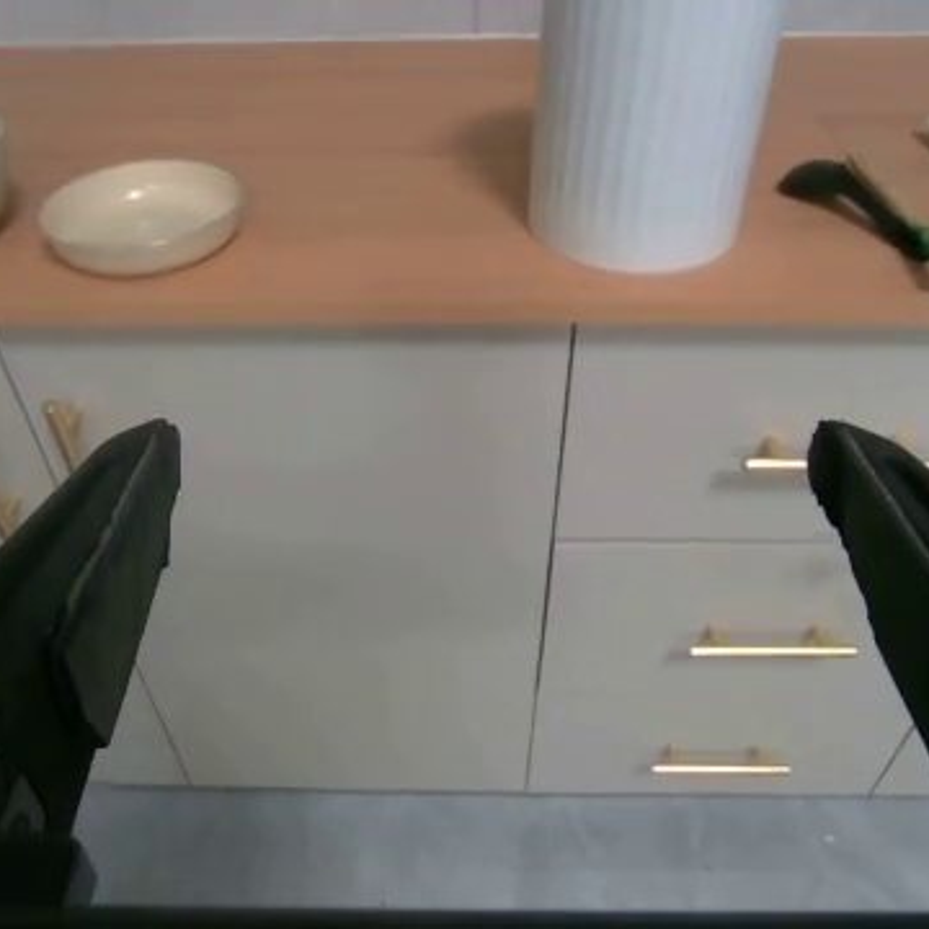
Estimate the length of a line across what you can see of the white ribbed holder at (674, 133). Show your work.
Actual span: about 12.6 cm
Edges: (536, 122), (757, 141)
Span in the image = sqrt((757 - 536)^2 + (141 - 122)^2) = 222 px
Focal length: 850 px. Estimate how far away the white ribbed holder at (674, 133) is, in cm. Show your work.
Distance = focal length * actual span / span in the image = 850 * 12.6 / 222 = 48.2 cm
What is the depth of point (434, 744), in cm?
87.9
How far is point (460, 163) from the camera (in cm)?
63.5
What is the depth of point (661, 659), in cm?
75.9
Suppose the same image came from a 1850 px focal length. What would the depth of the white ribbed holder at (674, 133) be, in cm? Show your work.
Distance = focal length * actual span / span in the image = 1850 * 12.6 / 222 = 105.0 cm
